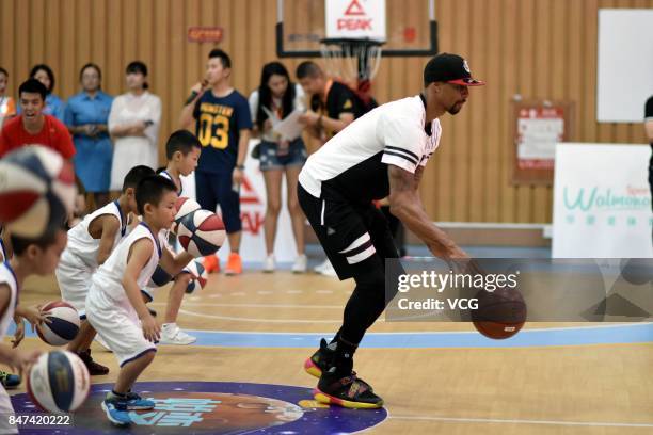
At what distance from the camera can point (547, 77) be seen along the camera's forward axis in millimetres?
14742

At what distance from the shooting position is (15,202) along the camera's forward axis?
406 cm

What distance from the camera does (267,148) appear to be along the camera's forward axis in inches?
481

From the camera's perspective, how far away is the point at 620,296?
994cm

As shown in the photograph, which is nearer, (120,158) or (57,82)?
(120,158)

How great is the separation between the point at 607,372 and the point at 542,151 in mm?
8024

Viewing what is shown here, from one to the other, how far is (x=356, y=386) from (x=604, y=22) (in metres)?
9.73

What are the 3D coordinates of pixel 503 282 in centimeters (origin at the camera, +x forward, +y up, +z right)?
(623, -37, 101)

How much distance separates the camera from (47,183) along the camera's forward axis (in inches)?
161

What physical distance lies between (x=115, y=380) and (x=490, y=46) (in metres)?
9.36

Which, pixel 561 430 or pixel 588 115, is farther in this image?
pixel 588 115

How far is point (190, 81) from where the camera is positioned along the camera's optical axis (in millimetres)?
15438

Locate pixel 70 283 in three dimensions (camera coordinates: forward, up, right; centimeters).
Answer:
(712, -43, -167)

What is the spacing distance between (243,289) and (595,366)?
442cm

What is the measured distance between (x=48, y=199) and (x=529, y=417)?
3039 mm

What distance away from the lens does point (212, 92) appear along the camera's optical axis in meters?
11.9

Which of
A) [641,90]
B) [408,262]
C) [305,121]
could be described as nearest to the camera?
[408,262]

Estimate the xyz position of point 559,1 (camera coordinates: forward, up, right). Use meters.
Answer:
(14.63, 2.89, 3.12)

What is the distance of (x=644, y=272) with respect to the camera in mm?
10961

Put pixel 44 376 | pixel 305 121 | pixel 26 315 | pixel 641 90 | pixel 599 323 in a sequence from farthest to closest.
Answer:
pixel 641 90 > pixel 305 121 > pixel 599 323 > pixel 26 315 > pixel 44 376

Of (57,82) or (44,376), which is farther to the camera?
(57,82)

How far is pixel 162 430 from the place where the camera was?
18.1ft

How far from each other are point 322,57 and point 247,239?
238 centimetres
